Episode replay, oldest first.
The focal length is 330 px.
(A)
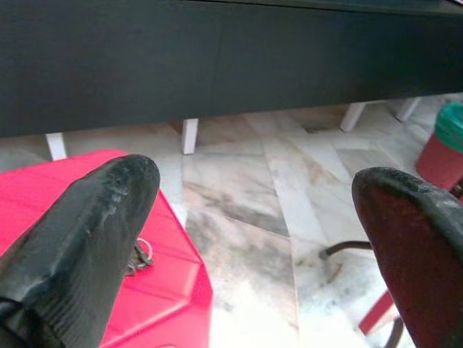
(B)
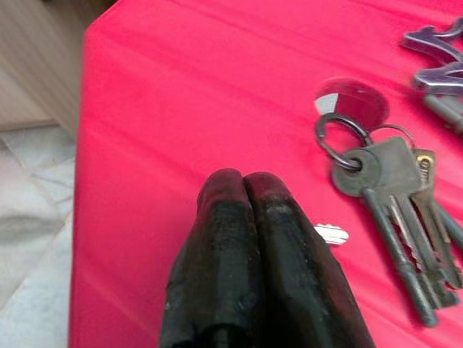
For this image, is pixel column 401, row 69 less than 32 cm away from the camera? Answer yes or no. Yes.
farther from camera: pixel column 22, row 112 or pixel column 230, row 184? Pixel column 22, row 112.
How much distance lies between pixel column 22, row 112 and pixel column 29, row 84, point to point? 9.1 cm.
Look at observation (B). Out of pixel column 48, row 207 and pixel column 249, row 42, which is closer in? Pixel column 249, row 42.
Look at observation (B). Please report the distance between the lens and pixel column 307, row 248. 6.2 cm.
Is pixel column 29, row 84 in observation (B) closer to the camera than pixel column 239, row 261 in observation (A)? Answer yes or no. Yes.
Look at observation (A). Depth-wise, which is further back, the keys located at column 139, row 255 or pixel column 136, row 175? The keys located at column 139, row 255.
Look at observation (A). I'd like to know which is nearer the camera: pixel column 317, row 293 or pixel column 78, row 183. Pixel column 78, row 183.
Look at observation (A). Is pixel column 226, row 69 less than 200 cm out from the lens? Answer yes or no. Yes.
